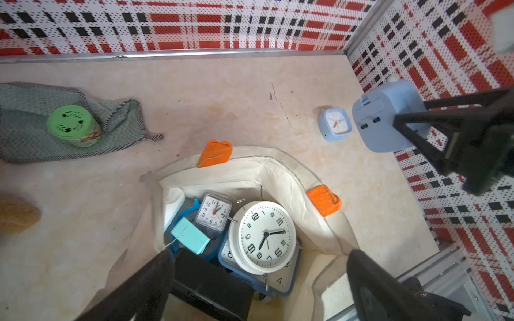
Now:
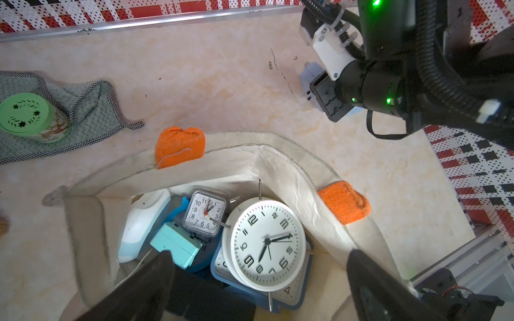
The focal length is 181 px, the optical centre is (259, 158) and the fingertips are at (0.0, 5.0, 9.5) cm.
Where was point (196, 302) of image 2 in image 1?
[206, 282]
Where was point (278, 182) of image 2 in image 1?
[276, 187]
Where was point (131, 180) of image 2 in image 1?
[178, 174]
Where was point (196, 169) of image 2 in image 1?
[218, 172]
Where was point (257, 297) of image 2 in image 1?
[255, 282]
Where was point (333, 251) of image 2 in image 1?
[316, 239]
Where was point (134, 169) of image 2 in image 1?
[184, 166]
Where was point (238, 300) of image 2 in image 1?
[240, 283]
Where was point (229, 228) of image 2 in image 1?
[236, 222]
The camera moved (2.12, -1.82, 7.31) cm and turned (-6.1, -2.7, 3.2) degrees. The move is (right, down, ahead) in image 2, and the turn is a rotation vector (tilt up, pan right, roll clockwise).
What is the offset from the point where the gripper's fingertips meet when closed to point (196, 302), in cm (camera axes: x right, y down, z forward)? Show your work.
In image 1: (206, 282)
Lens distortion: small
Corrected for the turn = (206, 282) rotated by (6.1, 2.7, -3.2) degrees = (224, 257)
Parallax in y = 257 - 302 = -45 px
Pixels from centre = 257 - 158 = 99 px
Depth = (focal length * move down - pixels from centre * move ahead) / parallax = (181 * (-1.82) - 99 * 7.31) / (-45) = (-329.42 - 723.69) / (-45) = -1053.11 / (-45) = 23.4 cm
Right of the camera ≈ -8.2 cm
Down from the camera ≈ 17.6 cm
Offset = (right, down, depth) - fingertips = (-8.2, 17.6, 23.4) - (0.0, 5.0, 9.5) = (-8.2, 12.6, 13.9) cm
Between the fingers? no
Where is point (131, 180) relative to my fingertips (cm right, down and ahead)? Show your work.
In image 1: (178, 174)
Lens distortion: small
Corrected for the turn = (178, 174) rotated by (6.1, 2.7, -3.2) degrees = (189, 159)
Parallax in x = 189 - 131 = 58 px
Pixels from centre = 189 - 259 = -70 px
Depth = (focal length * move right - pixels from centre * move ahead) / parallax = (181 * 2.12 - (-70) * 7.31) / 58 = (383.72 - (-511.7)) / 58 = 895.42 / 58 = 15.4 cm
Right of the camera = (x - centre x) * depth / focal length = (131 - 259) * 15.4 / 181 = -10.9 cm
Down from the camera = (y - centre y) * depth / focal length = (180 - 158) * 15.4 / 181 = 1.9 cm
Offset = (right, down, depth) - fingertips = (-10.9, 1.9, 15.4) - (0.0, 5.0, 9.5) = (-10.9, -3.1, 5.9) cm
Between the fingers? no
